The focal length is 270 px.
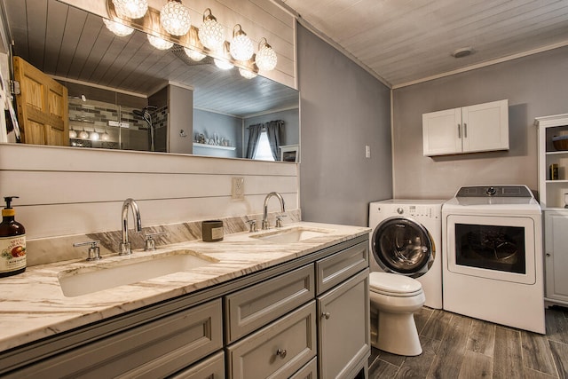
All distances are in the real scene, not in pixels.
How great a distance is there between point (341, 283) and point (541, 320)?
181 centimetres

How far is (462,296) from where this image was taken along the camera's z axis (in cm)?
234

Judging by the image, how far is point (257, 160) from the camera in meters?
1.73

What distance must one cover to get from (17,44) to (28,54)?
0.12ft

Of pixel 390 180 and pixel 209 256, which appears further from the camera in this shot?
pixel 390 180

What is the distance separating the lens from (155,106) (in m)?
1.29

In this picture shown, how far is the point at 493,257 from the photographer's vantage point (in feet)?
7.34

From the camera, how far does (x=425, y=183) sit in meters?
3.31

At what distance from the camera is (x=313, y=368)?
1.19 meters

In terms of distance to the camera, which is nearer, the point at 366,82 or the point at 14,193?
the point at 14,193

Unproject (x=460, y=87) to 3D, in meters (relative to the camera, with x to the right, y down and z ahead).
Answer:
(1.99, -1.15, 3.08)

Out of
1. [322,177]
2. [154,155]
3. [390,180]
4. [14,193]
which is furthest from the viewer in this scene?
[390,180]

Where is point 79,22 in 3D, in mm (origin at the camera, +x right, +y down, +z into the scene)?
(-789, -644, 1055)

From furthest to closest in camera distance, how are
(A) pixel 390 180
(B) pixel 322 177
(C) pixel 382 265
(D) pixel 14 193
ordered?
(A) pixel 390 180 → (C) pixel 382 265 → (B) pixel 322 177 → (D) pixel 14 193

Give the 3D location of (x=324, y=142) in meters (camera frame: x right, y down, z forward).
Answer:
(0.34, -0.39, 2.27)

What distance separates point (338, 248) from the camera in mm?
1369

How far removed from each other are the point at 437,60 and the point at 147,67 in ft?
9.40

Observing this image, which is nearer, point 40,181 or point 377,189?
point 40,181

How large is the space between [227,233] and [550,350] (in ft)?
7.55

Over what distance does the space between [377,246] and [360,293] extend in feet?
4.34

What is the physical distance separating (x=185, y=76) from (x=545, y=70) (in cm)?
334

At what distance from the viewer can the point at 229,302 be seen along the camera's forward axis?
839 mm

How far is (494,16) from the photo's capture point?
2.12 metres
